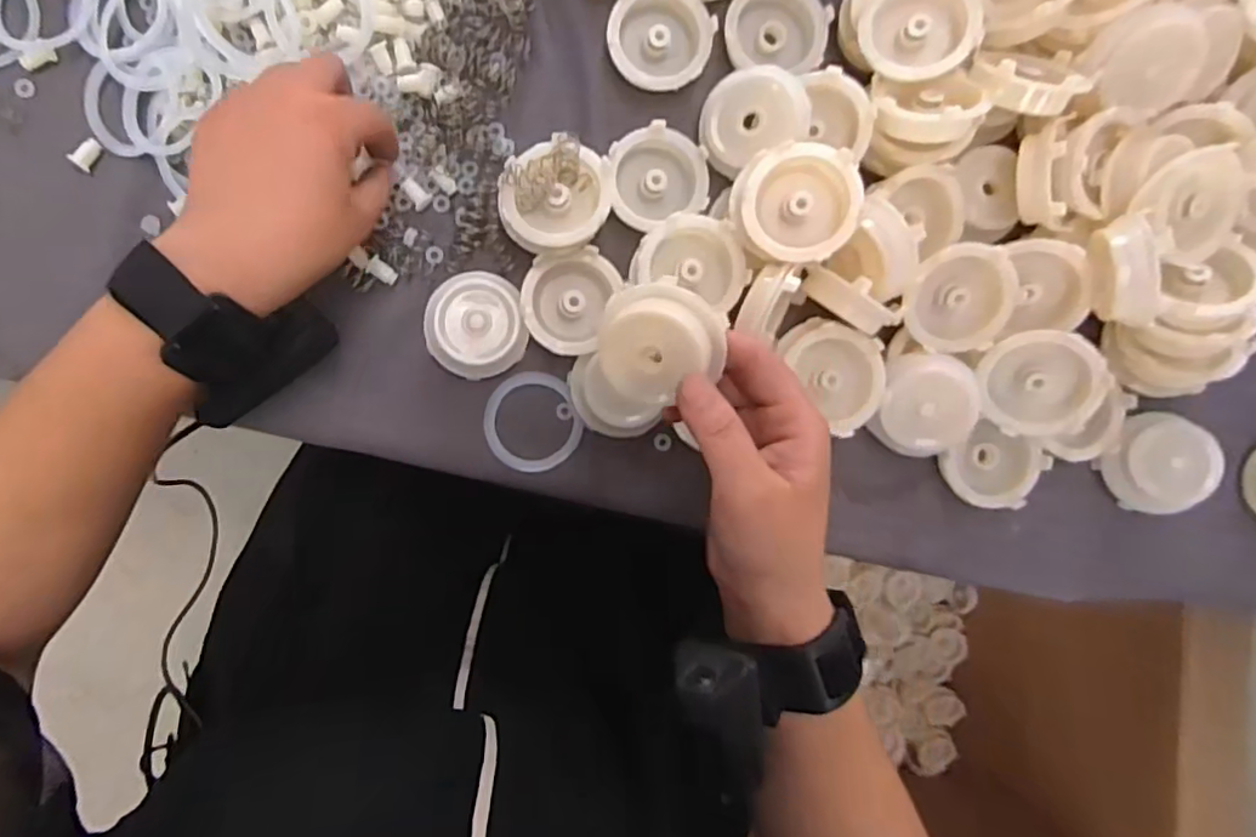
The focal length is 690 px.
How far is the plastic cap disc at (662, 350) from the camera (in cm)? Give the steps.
Edges: (597, 342), (726, 342)
Real size ≈ 5.3 cm
Size in the image = 726 - 597 = 129 px
Depth = focal length · real size / size in the image = 690 · 5.3 / 129 = 28.3 cm
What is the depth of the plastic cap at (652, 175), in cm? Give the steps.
Edges: (652, 120), (652, 229)
Real size ≈ 5.7 cm
Size in the image = 229 - 120 = 109 px
Depth = focal length · real size / size in the image = 690 · 5.7 / 109 = 36.1 cm
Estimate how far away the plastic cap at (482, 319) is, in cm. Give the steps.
Edges: (475, 271), (475, 380)
Real size ≈ 5.7 cm
Size in the image = 380 - 271 = 109 px
Depth = focal length · real size / size in the image = 690 · 5.7 / 109 = 36.1 cm
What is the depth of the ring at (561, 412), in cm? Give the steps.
Edges: (533, 371), (533, 473)
Real size ≈ 5.5 cm
Size in the image = 473 - 371 = 102 px
Depth = focal length · real size / size in the image = 690 · 5.5 / 102 = 37.2 cm
